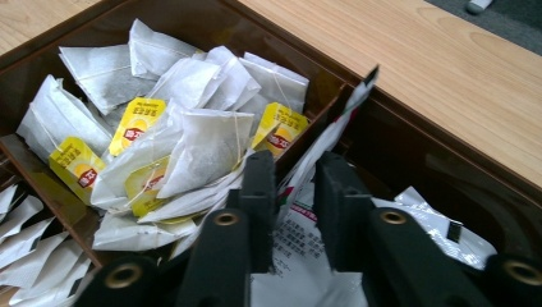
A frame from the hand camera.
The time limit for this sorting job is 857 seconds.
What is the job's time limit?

857 seconds.

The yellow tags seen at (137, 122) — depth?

Estimated at 13.5 cm.

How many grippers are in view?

There is one gripper in view.

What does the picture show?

A black gripper is holding a silvery-white packet over a brown divided box that also contains white tea bags with yellow tags, on a light wood surface.

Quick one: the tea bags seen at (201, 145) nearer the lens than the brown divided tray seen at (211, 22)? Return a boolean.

True

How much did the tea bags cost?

Can't tell from the photo.

